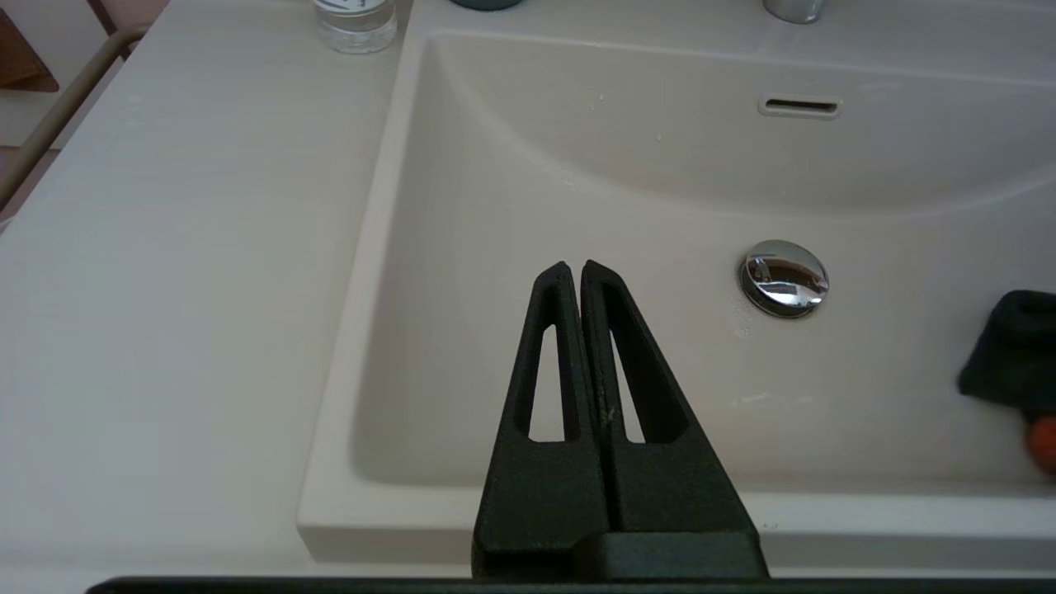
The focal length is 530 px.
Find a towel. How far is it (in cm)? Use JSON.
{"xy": [1011, 351], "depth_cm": 38.6}
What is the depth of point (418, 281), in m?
0.301
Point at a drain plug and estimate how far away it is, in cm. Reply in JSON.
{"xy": [784, 276], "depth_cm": 43.1}
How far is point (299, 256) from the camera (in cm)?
33.7
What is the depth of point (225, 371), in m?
0.292
